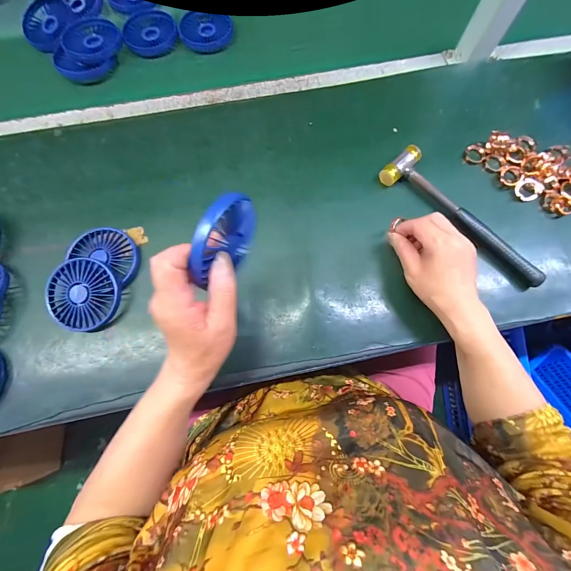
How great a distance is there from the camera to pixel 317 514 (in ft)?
0.567

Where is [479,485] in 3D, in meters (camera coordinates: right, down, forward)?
(0.136, 0.140, 0.191)

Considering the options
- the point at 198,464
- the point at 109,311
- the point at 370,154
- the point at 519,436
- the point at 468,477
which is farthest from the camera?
the point at 370,154

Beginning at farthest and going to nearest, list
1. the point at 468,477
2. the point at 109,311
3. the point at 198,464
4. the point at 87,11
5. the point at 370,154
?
the point at 87,11 → the point at 370,154 → the point at 109,311 → the point at 198,464 → the point at 468,477

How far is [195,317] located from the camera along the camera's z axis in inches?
8.83

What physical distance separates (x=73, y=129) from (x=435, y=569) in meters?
0.625

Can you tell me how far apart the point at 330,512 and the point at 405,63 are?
591 mm

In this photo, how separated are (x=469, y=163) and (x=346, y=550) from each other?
0.463 m

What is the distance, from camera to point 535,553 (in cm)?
15.3

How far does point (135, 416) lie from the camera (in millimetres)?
269

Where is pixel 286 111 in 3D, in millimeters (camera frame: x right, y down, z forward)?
(2, -262, 436)

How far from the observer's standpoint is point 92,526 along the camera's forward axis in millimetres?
243

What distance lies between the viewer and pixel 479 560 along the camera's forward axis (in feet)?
0.466

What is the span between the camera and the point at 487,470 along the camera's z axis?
0.213m

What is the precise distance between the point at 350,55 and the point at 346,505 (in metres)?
0.708

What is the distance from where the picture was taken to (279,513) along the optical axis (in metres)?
0.179

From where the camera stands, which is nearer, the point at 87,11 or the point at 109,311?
the point at 109,311

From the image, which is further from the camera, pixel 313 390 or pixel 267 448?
pixel 313 390

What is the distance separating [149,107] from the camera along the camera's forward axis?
0.441 meters

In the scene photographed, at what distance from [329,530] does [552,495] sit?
0.664ft

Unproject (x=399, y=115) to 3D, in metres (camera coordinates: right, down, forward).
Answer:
(0.169, -0.251, 0.424)

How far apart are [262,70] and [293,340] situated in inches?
20.76

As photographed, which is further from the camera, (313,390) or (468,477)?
(313,390)
